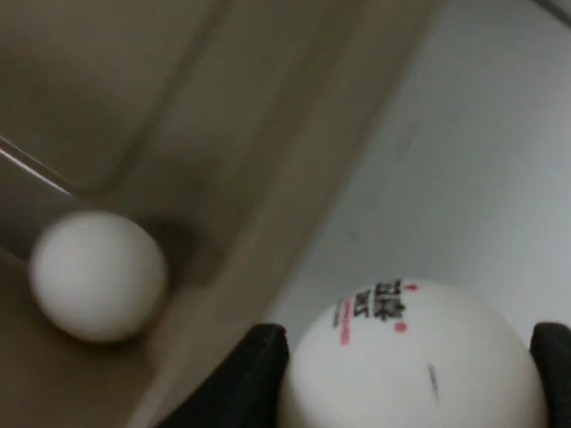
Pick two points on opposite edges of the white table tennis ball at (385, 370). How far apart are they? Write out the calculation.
Physical size: about 3.6 cm
Opposite edges: (287, 370), (536, 370)
Size in pixels = 536 - 287 = 249 px
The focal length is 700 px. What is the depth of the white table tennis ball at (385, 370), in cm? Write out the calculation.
Depth = focal length * physical size / size in pixels = 700 * 3.6 / 249 = 10.1 cm
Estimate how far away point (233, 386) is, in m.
0.093
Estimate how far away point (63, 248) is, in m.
0.206
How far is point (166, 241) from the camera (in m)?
0.245
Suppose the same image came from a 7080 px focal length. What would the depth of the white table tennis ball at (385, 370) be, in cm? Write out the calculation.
Depth = focal length * physical size / size in pixels = 7080 * 3.6 / 249 = 102.4 cm
